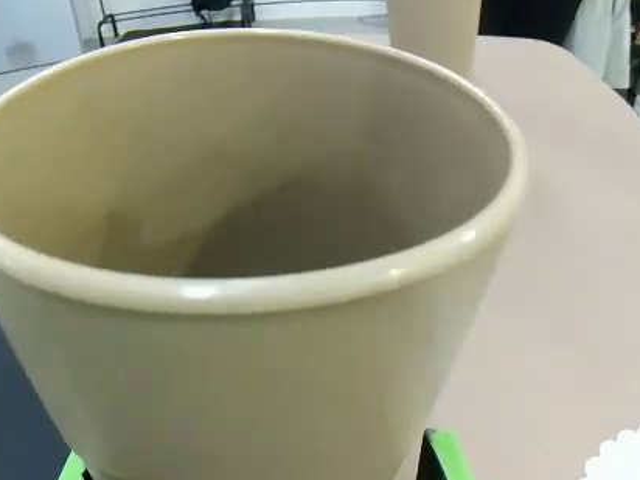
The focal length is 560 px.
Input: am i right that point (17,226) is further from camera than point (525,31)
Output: No
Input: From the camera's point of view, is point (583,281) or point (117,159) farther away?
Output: It would be point (583,281).
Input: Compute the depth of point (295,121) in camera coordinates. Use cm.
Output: Its depth is about 11.0 centimeters.
